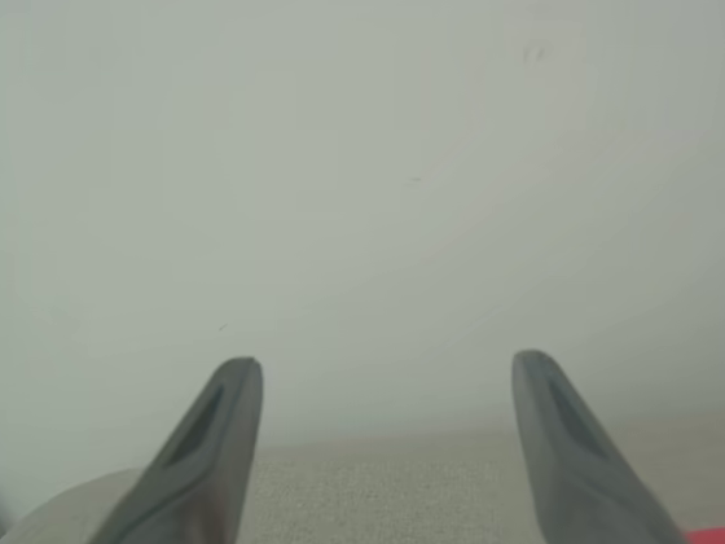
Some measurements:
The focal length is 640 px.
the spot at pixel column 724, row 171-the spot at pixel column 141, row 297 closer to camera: spot at pixel column 724, row 171
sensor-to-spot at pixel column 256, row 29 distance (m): 0.54
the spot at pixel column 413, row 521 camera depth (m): 0.35
